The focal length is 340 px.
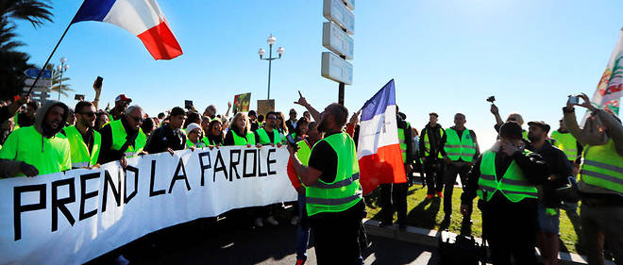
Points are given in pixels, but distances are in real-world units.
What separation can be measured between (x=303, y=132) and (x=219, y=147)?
5.08 feet

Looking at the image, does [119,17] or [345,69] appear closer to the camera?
[119,17]

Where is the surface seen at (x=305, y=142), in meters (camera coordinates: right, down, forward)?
(-0.08, 0.13, 4.33)

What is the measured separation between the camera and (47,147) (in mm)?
3262

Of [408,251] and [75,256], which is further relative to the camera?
[408,251]

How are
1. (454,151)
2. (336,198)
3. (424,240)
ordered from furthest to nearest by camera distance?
(454,151) > (424,240) > (336,198)

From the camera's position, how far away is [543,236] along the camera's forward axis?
391 cm

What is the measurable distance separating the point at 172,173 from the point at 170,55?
1650 millimetres

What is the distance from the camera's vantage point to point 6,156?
3.04 metres

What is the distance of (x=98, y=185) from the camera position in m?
3.69

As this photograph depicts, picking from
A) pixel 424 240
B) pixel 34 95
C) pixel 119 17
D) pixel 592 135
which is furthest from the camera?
pixel 34 95

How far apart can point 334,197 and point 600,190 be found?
8.62 ft

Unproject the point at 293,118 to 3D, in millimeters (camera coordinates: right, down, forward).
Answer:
(-559, -430, 10344)

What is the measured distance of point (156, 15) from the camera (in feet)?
14.9

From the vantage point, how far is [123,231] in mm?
3996

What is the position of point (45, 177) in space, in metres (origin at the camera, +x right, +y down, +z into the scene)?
(-2.52, 0.43, 3.23)

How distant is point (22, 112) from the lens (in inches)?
257

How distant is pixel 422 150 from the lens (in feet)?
25.2

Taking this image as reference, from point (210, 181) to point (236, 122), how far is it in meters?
1.20

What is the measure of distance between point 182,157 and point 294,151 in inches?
103

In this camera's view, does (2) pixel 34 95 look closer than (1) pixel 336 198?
No

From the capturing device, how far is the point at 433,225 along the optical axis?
5.65 m

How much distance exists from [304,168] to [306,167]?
0.03 m
